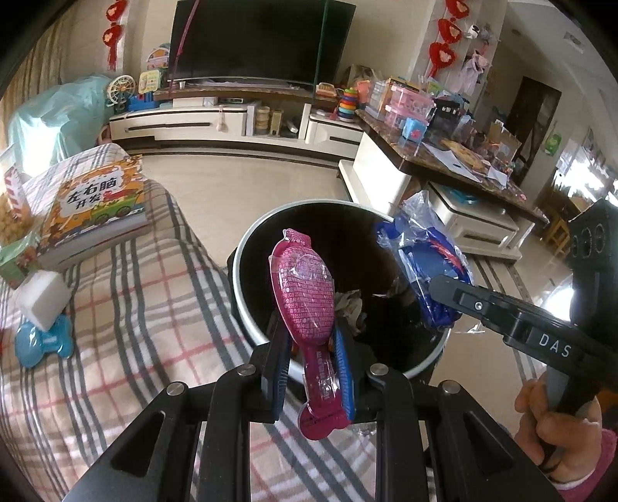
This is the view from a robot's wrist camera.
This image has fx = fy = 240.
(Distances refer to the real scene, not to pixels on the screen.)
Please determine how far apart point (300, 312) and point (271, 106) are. I'd say 64.3 inches.
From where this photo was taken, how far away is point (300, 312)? About 4.0 inches.
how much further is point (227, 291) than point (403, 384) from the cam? I'd say 4.5 inches.
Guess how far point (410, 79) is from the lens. Roughly 48.5 inches from the viewpoint.
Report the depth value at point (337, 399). Approximately 3.8 inches.
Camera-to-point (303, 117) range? 51.6 inches.
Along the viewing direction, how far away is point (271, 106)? Point (271, 106) sits about 51.5 inches away.
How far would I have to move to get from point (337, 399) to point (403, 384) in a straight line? About 1.6 inches apart.
